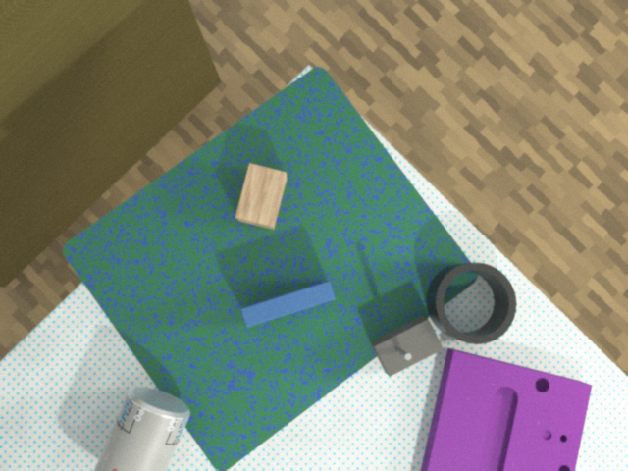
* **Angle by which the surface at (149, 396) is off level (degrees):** 90
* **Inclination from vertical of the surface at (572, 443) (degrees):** 89
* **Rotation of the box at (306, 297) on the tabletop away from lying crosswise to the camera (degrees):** 17
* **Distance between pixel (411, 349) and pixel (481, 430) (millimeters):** 127
